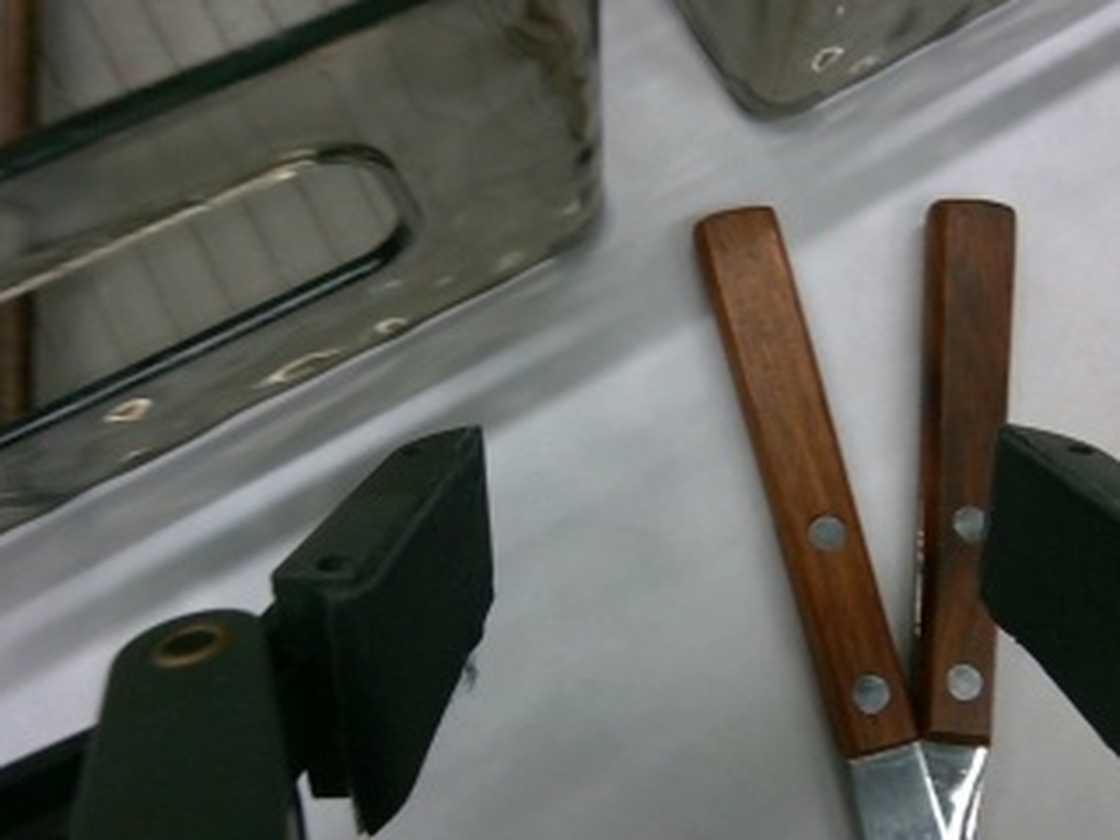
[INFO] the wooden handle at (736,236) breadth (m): 0.013
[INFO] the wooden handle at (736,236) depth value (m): 0.139
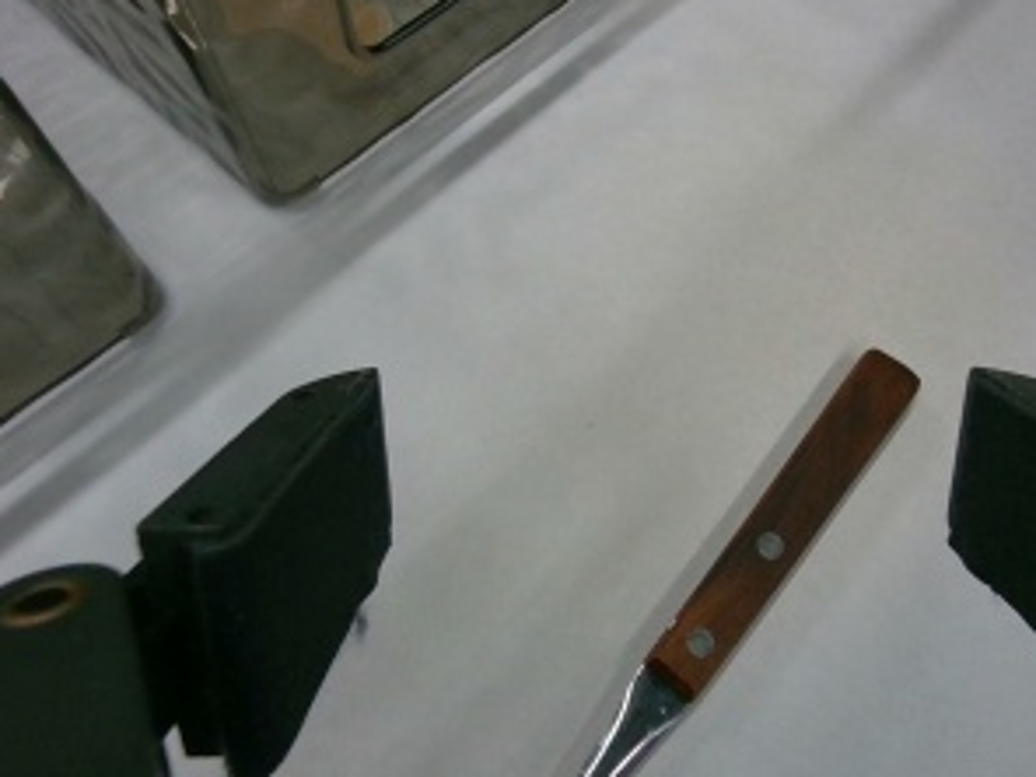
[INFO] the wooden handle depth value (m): 0.185
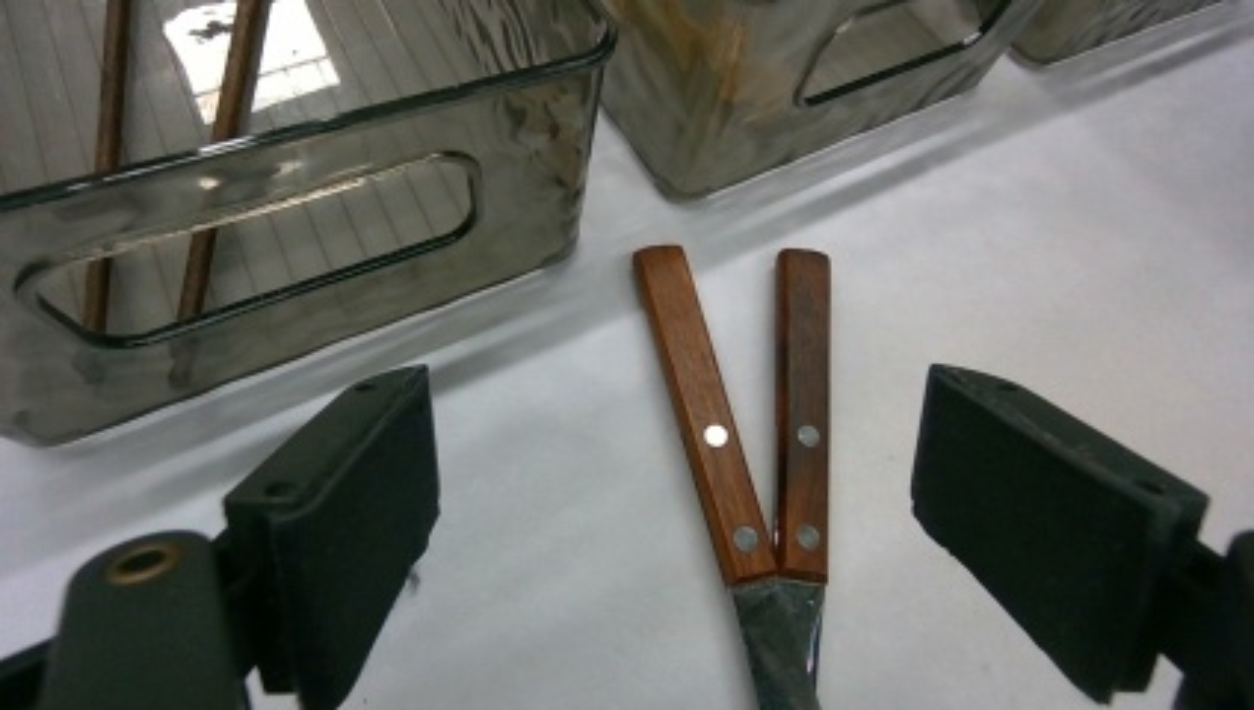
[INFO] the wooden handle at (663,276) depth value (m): 0.188
